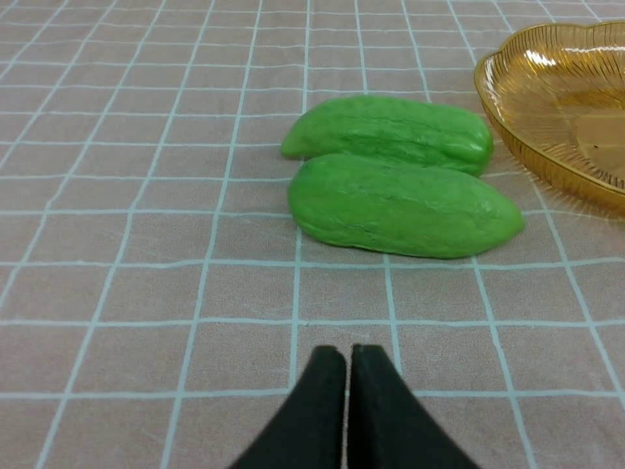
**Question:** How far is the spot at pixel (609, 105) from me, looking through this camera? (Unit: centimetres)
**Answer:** 43.3 cm.

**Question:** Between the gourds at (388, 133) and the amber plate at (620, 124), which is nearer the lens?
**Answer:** The gourds.

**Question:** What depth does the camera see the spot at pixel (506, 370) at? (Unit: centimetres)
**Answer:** 25.9 cm.

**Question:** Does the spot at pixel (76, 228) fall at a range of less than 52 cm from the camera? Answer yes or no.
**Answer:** Yes.

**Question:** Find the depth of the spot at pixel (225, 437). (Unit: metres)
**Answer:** 0.237 m.

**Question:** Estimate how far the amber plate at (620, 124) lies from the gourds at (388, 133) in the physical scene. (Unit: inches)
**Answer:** 7.5 in.

